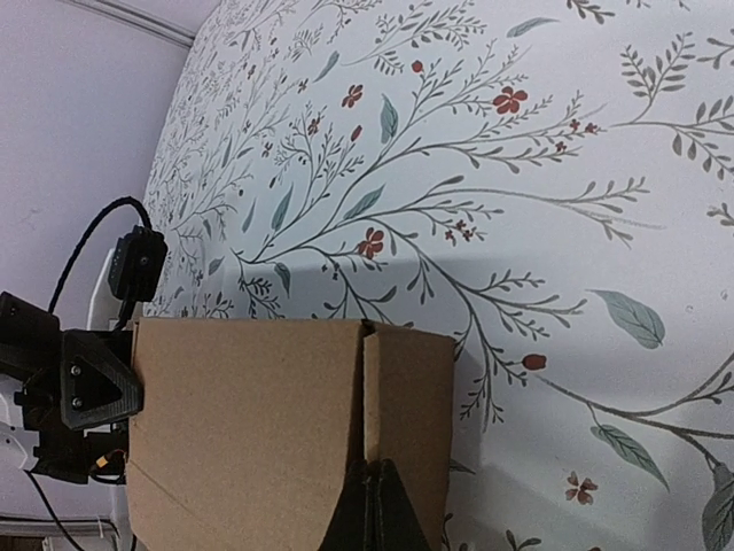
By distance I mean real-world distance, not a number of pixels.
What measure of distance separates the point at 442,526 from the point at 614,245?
117 millimetres

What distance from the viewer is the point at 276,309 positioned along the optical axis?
22.8 centimetres

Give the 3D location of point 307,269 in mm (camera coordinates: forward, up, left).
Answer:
(212, 2, 33)

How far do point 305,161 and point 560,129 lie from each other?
15.7 centimetres

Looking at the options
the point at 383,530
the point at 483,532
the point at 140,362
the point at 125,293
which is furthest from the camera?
the point at 125,293

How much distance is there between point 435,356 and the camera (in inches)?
4.93

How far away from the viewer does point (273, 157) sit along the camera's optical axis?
266mm

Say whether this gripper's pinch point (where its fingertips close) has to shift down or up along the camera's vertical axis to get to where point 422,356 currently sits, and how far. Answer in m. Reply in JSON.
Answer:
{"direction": "up", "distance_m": 0.027}

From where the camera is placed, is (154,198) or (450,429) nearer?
(450,429)

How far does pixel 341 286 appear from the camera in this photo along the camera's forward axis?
0.624 feet

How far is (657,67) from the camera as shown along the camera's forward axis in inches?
3.78

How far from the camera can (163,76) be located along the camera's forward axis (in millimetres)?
674

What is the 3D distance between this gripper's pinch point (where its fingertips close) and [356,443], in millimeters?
10

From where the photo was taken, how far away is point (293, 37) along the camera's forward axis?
0.968 ft

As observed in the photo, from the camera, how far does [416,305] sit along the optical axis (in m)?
0.156

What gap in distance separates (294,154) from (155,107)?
0.627 meters

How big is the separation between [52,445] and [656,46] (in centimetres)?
61.8

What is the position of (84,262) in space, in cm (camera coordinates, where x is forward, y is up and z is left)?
(57.5, 2.0, 51.1)

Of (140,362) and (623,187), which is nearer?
(623,187)

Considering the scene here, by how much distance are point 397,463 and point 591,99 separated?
0.136m

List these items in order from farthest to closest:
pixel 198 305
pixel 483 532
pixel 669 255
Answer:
1. pixel 198 305
2. pixel 483 532
3. pixel 669 255

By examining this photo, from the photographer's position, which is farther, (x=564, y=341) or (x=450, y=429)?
(x=450, y=429)

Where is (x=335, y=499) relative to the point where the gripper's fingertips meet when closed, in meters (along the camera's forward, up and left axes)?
(0.004, -0.011, 0.011)

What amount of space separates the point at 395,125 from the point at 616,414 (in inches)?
6.17

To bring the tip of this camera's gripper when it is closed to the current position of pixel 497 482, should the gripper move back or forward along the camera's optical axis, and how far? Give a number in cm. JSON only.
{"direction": "forward", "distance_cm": 2.3}

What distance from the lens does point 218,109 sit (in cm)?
39.6

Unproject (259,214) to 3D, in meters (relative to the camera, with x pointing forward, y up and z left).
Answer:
(0.265, 0.041, 0.076)
